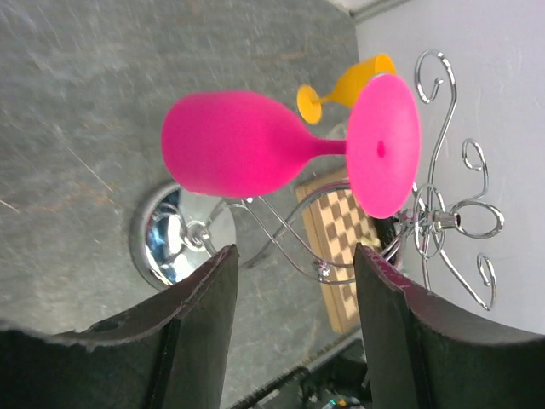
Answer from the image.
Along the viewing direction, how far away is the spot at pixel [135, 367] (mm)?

The spot at pixel [135, 367] sits about 56 millimetres away.

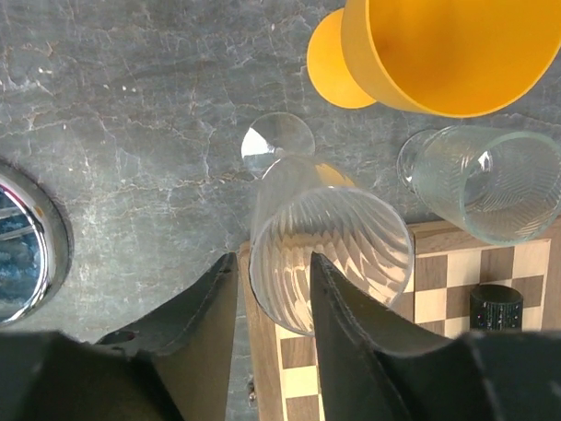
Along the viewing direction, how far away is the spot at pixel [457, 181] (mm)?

The spot at pixel [457, 181] sits about 227 millimetres away.

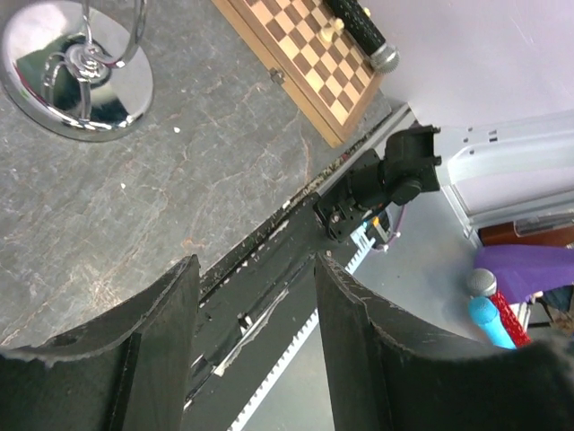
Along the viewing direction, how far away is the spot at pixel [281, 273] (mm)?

The spot at pixel [281, 273] sits about 490 millimetres away.

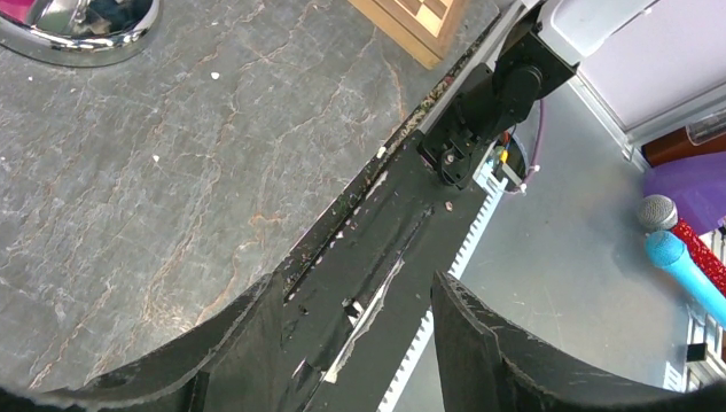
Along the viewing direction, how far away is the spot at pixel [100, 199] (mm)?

The spot at pixel [100, 199] sits about 344 millimetres away.

